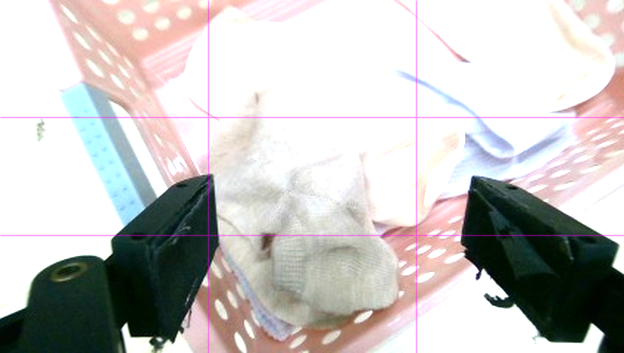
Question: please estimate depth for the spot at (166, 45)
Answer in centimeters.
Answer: 21

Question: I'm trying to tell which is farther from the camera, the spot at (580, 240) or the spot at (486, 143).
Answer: spot at (486, 143)

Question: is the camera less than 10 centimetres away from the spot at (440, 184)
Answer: no

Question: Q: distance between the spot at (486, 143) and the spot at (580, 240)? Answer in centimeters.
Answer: 14

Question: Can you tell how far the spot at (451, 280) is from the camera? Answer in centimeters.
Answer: 12

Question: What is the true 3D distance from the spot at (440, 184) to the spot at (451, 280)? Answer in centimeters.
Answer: 7

